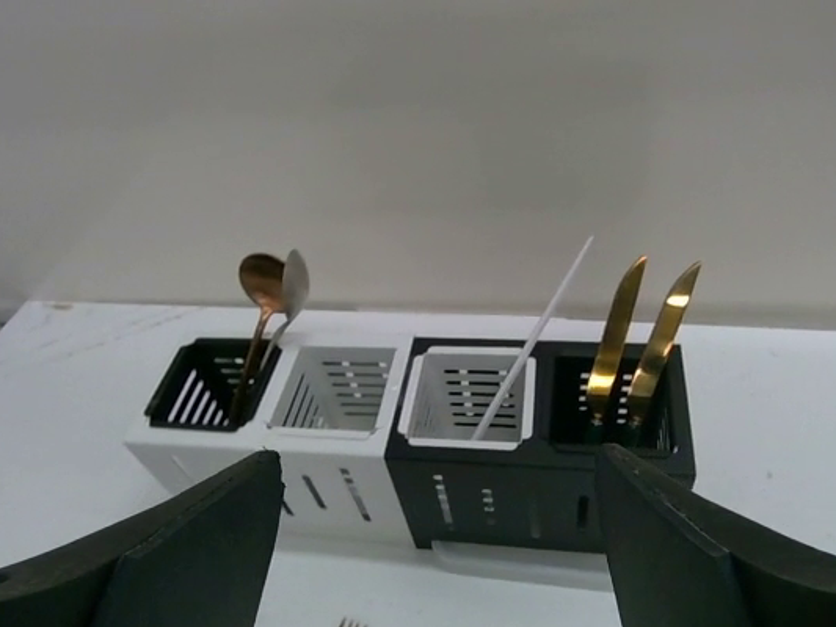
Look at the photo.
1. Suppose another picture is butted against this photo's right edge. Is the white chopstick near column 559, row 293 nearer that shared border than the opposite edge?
yes
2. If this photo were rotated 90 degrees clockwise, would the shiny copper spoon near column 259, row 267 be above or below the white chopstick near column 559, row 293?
above
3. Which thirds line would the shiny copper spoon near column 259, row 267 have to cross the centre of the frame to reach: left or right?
right
